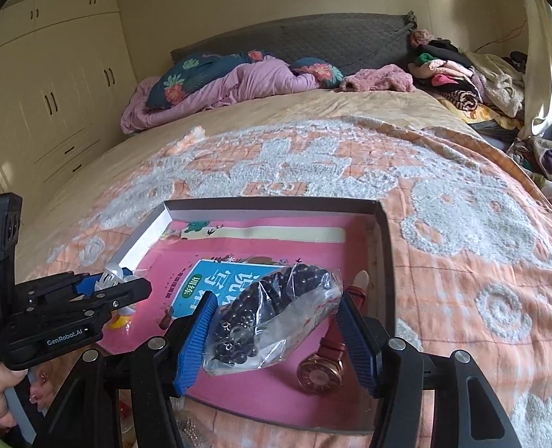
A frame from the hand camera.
the watch at pixel (322,374) ↔ the box at pixel (387,261) distance (centimetres): 11.1
sensor-to-box at pixel (387,261) distance (centimetres): 19.2
distance from the spot at pixel (249,46) to the spot at pixel (344,215) (centimetres): 198.0
3D dist the spot at pixel (425,347) to the spot at pixel (319,174) (centimetres): 31.3
